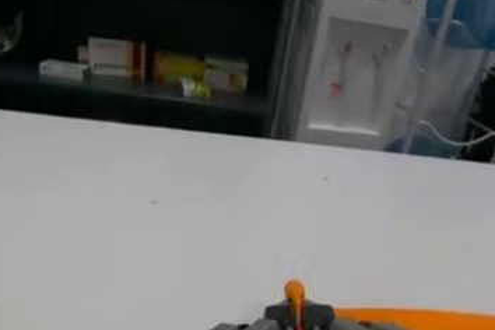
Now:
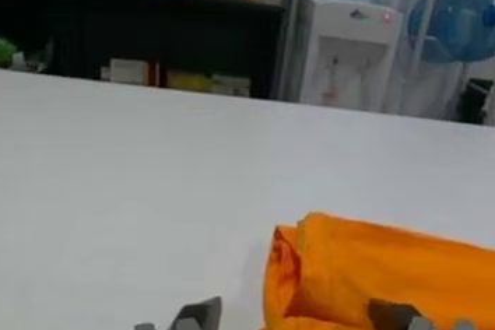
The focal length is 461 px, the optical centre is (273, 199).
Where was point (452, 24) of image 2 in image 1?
[481, 6]
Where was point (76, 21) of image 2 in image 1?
out of view
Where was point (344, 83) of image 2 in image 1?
[356, 71]
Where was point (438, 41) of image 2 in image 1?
[463, 25]
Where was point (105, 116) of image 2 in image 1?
[25, 193]
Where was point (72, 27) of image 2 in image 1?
[44, 0]
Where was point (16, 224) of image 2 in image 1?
out of view
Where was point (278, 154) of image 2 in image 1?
[310, 270]
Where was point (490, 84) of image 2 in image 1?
out of view
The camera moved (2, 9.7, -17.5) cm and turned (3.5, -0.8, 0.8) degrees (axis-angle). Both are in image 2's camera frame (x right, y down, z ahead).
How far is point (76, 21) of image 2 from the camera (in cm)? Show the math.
In image 1: out of view, so can't triangulate
Estimated depth ≈ 168.1 cm
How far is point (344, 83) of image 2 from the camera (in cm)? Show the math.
In image 1: (356, 71)
Lens distortion: small
Corrected for the turn = (356, 71) rotated by (-3.5, 0.8, -0.8) degrees = (360, 99)
Shift in x = 360 - 344 = 16 px
Pixels from centre = 360 - 273 = 87 px
Depth = (focal length × move right - pixels from centre × move ahead) / shift = (461 × 2 - 87 × (-17.5)) / 16 = (922 - (-1522.5)) / 16 = 2444.5 / 16 = 152.8 cm
